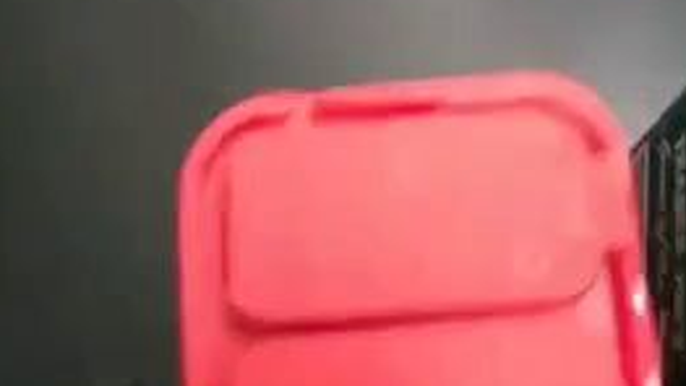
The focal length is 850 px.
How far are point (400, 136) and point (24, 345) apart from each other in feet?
0.373

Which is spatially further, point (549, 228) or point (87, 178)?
point (87, 178)

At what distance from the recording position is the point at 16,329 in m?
0.169

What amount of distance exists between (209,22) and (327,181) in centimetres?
11.2

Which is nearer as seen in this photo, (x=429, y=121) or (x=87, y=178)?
(x=429, y=121)

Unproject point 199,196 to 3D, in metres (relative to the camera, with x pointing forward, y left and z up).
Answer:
(0.087, 0.015, -0.001)

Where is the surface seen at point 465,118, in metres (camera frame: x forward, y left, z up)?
(0.087, -0.012, 0.007)

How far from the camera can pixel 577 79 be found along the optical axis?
0.593 ft

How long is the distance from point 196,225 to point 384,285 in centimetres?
2.0

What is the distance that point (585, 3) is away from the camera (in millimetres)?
186

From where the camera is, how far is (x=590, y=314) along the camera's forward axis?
0.265 feet

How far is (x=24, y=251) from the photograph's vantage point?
0.174 metres

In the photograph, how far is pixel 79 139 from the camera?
0.181 meters

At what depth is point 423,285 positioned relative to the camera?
0.268 ft

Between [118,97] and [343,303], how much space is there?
0.117 meters

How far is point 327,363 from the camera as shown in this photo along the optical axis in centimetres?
8.0

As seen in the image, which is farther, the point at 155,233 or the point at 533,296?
the point at 155,233

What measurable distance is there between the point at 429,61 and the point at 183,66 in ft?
0.172

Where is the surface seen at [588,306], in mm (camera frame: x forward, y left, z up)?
(81, -23, -11)

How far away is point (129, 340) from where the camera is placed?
0.551 feet
